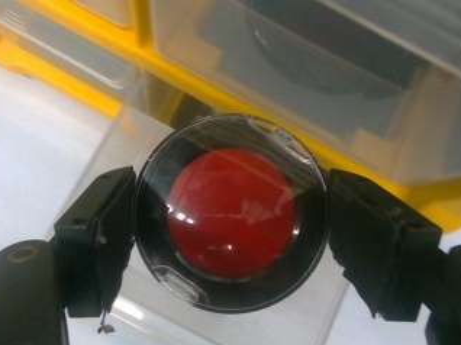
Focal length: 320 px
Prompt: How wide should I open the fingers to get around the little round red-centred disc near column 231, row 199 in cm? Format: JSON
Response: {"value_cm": 3.5}

